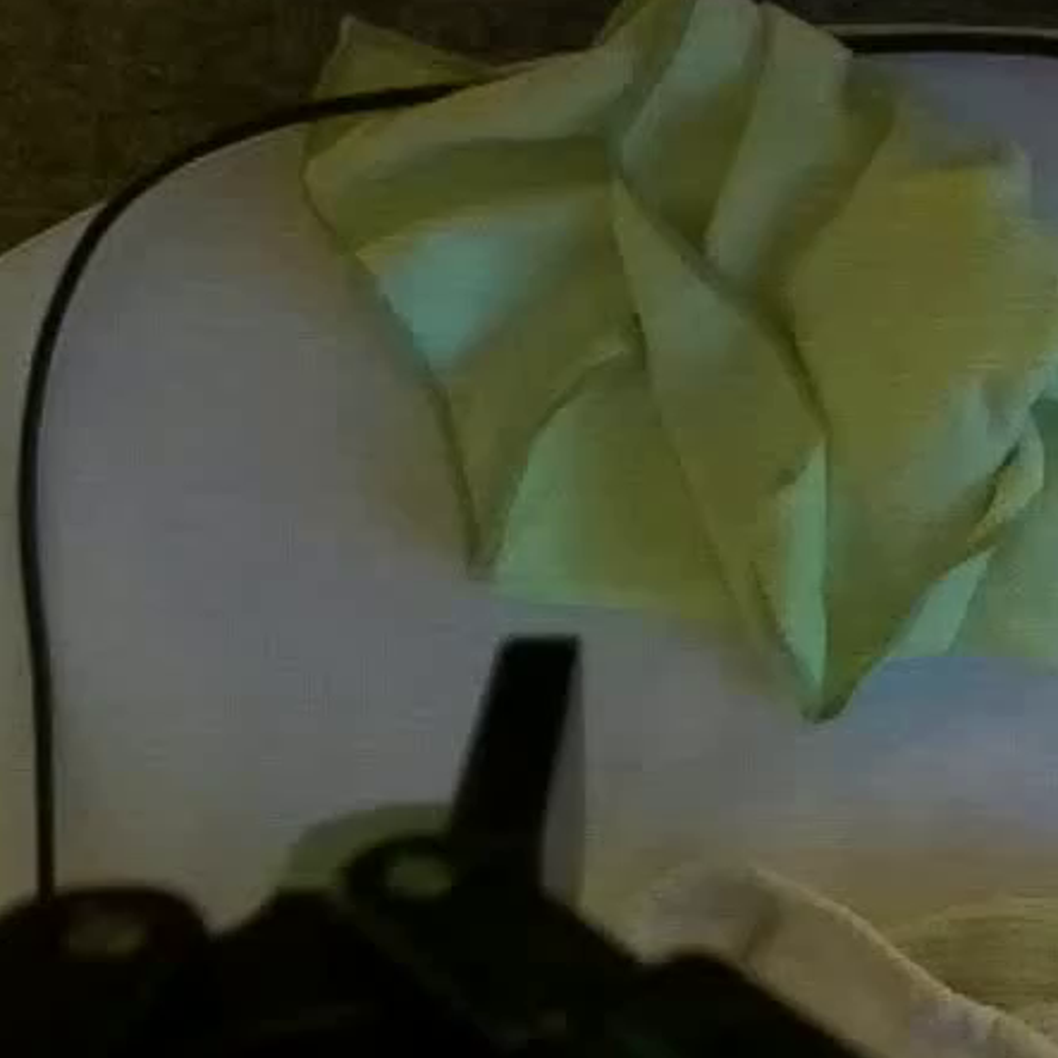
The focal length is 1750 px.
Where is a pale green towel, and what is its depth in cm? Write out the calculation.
Pixel: (786, 371)
Edge pixels: (608, 602), (833, 42)
Apparent span = √((833 − 608)² + (602 − 42)²) = 604 px
Real span ≈ 19.5 cm
Depth = focal length × real span / apparent span = 1750 × 19.5 / 604 = 56.5 cm
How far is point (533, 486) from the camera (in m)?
0.581
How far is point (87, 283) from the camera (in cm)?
61.3
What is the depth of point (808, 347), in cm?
52.7
